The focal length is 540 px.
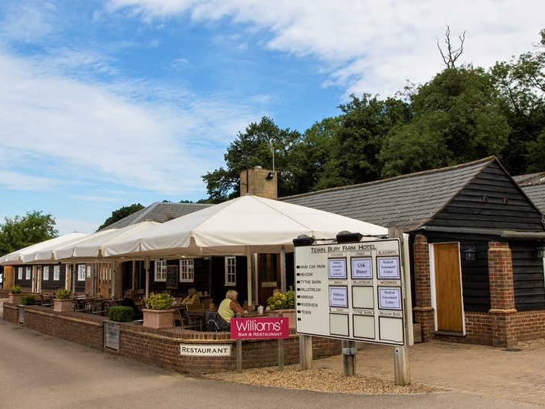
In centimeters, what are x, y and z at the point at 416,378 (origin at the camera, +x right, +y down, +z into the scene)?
(231, 278, 852)

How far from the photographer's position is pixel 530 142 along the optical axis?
1668 inches

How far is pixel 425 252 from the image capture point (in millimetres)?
13095

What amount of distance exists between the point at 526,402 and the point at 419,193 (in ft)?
28.9

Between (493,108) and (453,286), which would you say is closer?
(453,286)

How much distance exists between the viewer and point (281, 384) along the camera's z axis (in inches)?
322

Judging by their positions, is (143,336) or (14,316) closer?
(143,336)

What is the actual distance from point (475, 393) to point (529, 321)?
19.5 ft

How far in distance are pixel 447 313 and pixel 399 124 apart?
108ft

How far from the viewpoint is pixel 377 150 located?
43.2 metres

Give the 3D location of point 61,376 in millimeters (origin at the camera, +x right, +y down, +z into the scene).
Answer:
(-3770, 3082, 9702)

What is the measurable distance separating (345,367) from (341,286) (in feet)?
4.31

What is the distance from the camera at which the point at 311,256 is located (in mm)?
9048

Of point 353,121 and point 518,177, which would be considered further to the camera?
point 353,121

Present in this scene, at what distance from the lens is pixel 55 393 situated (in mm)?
8362

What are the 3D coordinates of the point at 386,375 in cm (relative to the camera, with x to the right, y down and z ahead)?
(189, 283, 884)

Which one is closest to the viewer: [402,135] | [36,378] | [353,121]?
[36,378]

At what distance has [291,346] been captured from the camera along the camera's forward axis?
978 centimetres

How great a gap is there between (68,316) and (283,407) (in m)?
9.82

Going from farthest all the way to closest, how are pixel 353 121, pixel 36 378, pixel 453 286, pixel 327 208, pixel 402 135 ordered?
pixel 353 121 > pixel 402 135 > pixel 327 208 > pixel 453 286 > pixel 36 378

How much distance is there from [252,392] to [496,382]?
3.71m

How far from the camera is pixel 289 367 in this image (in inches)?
373

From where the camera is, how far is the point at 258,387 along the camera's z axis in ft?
26.3
